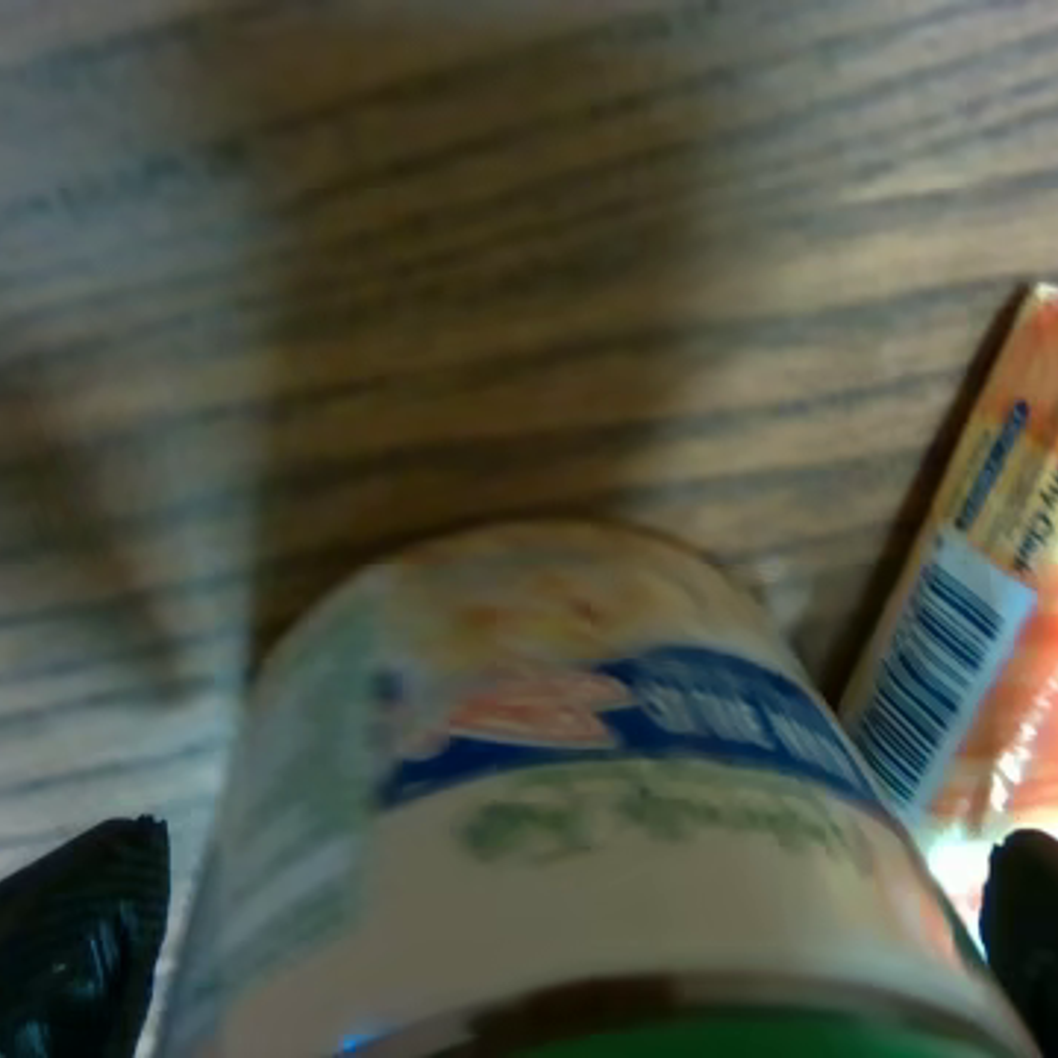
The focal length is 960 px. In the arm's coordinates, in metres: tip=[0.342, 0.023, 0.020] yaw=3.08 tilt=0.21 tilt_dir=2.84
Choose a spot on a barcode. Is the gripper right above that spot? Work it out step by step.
Barcode: at (938, 671)
Where the gripper would land: (542, 719)
Error right in the image ≈ 0.041 m
Error up in the image ≈ 0.014 m
Image right, in the arm's axes = (cos(yaw), sin(yaw)) = (cos(3.08), sin(3.08)) = (-0.998, 0.062)
Image up, in the arm's axes = (-sin(yaw), cos(yaw)) = (-0.062, -0.998)
Move = error right × image right + error up × image up = 0.041 × (-0.998, 0.062) + 0.014 × (-0.062, -0.998) = (-0.042, -0.011) m
Target = tip + move = (0.342, 0.023) + (-0.042, -0.011) = (0.300, 0.012) m
Distance to move = √((-0.042)² + (-0.011)²) = 0.043 m
Lined up (within 0.02 m)? 0.043 ≥ 0.02, so no
